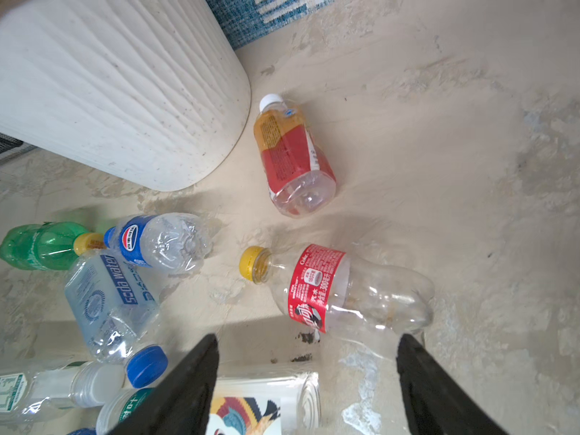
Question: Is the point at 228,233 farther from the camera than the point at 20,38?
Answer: yes

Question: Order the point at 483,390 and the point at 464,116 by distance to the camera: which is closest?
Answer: the point at 483,390

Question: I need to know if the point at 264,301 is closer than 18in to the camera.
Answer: yes

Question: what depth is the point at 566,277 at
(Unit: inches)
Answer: Roughly 6.6in.

